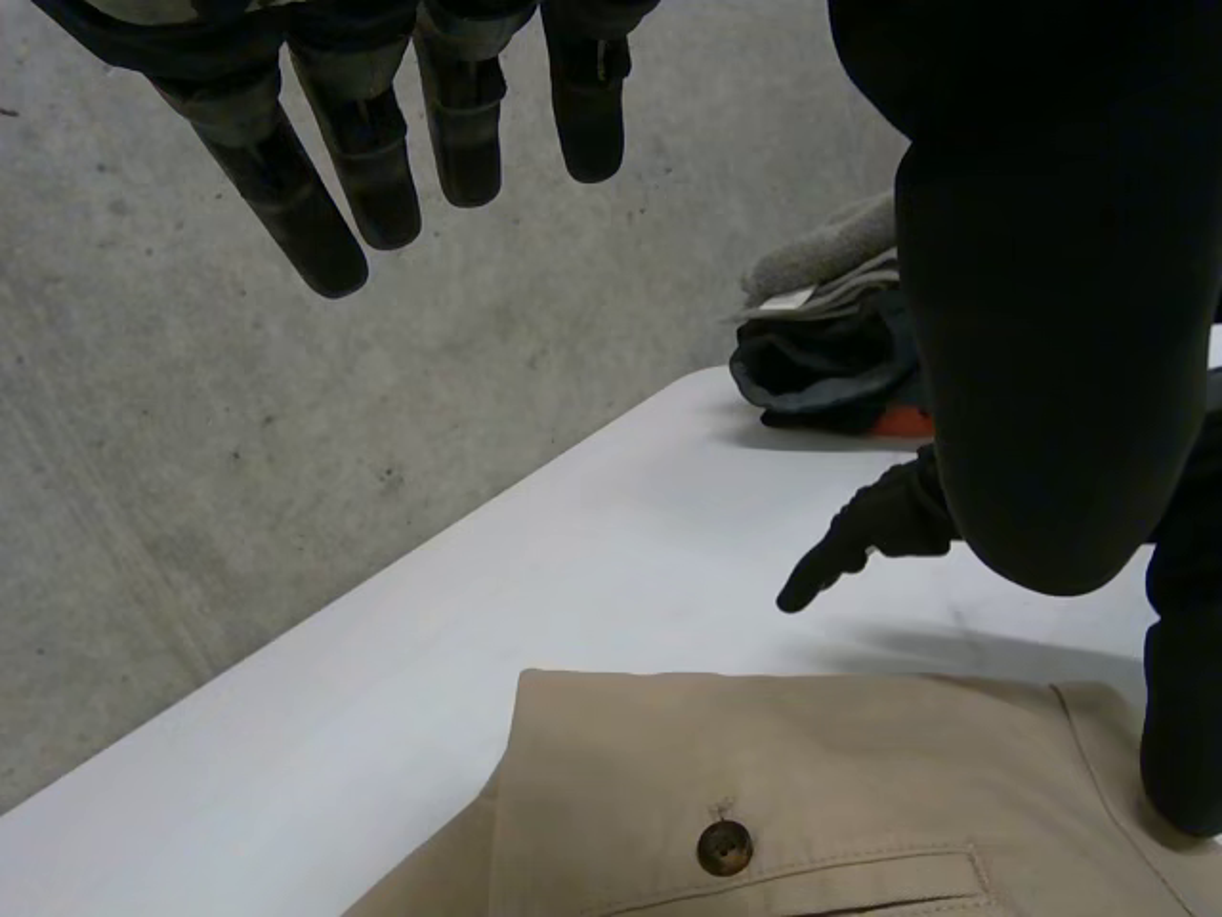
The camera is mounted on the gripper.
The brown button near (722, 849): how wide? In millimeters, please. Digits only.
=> 19
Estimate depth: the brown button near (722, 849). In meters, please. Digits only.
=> 0.257
